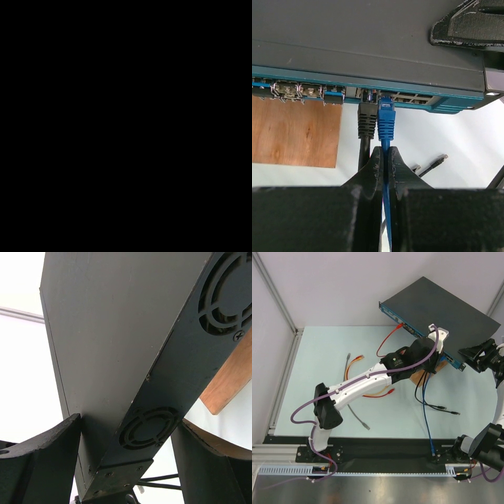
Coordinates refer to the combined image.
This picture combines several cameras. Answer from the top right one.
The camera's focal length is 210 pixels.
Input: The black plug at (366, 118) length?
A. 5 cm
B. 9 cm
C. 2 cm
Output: C. 2 cm
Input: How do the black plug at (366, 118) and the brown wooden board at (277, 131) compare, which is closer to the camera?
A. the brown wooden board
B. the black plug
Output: B. the black plug
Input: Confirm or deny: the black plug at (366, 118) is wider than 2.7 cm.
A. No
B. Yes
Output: A. No
